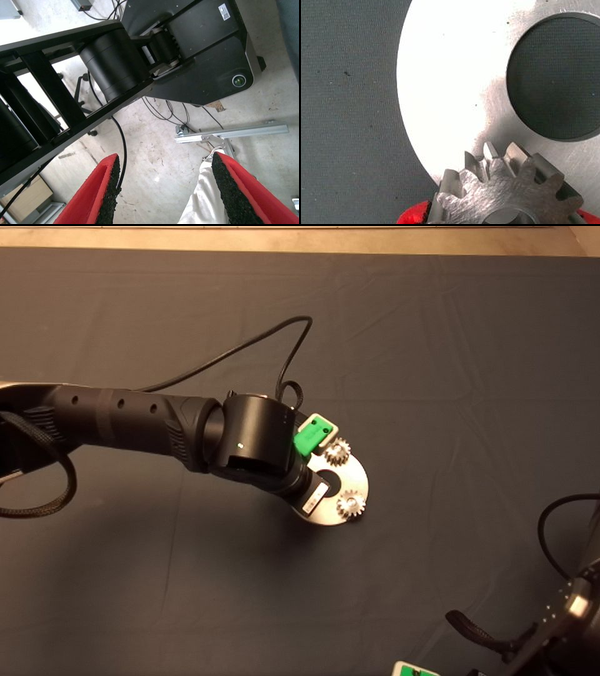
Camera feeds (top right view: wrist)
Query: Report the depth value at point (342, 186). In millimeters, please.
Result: 135 millimeters
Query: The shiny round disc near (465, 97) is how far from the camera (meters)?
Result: 0.125 meters
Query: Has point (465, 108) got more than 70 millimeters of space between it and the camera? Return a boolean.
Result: true
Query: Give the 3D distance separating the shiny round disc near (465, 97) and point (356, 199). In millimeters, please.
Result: 64 millimeters
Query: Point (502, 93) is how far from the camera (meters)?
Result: 0.124 meters
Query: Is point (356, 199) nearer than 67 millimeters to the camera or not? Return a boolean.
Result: false
